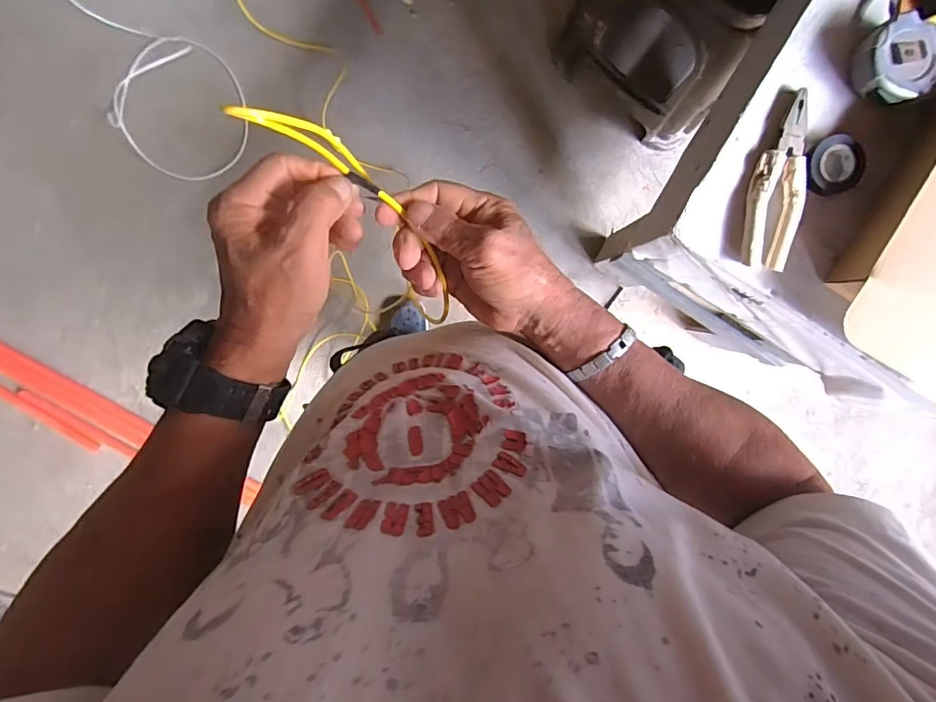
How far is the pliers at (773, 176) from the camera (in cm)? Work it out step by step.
Opposite edges: (803, 88), (766, 268)
True size across the line of sight ≈ 21.5 cm
Size in the image = √((803 − 766)² + (268 − 88)²) = 184 px
Focal length ≈ 490 px
Distance from the camera = focal length × true size ÷ size in the image = 490 × 21.5 ÷ 184 = 57.3 cm
